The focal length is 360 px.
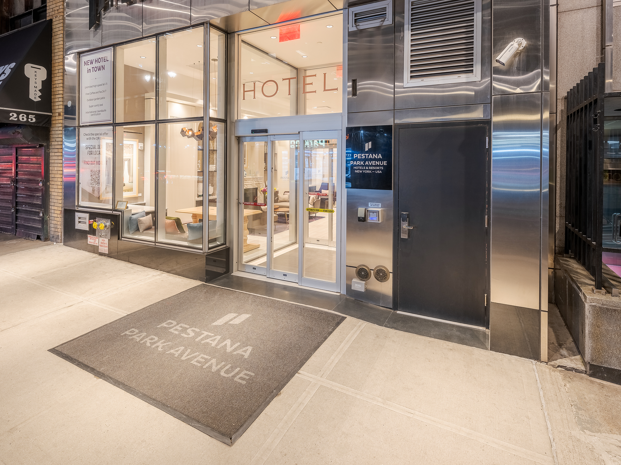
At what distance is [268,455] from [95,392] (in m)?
1.69

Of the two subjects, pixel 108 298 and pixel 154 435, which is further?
pixel 108 298

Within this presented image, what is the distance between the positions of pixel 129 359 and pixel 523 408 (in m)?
3.66

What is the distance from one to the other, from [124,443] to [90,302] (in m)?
3.22

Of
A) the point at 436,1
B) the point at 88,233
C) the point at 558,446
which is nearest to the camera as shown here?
the point at 558,446

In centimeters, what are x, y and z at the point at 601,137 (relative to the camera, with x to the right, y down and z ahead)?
(273, -89, 333)

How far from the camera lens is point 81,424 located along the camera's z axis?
273 cm

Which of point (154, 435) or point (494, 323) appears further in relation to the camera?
point (494, 323)

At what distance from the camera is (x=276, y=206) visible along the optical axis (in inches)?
250

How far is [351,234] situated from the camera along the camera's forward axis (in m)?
5.21

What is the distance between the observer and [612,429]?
269 cm

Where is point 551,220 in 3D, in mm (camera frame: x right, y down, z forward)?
(3163, -159, 4658)

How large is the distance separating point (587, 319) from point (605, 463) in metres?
1.34

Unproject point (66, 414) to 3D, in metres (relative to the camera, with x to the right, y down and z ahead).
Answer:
(-1.91, 1.43, 2.84)

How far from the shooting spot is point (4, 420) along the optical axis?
2.75 metres

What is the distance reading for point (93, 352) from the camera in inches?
149

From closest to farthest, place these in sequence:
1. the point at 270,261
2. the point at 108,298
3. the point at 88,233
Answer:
1. the point at 108,298
2. the point at 270,261
3. the point at 88,233

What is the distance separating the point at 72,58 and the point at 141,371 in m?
7.82

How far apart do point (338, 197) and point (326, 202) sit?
38 centimetres

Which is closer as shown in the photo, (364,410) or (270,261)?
(364,410)

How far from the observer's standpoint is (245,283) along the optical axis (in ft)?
20.2

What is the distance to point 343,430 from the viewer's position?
270 centimetres

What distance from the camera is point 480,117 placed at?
13.8 feet
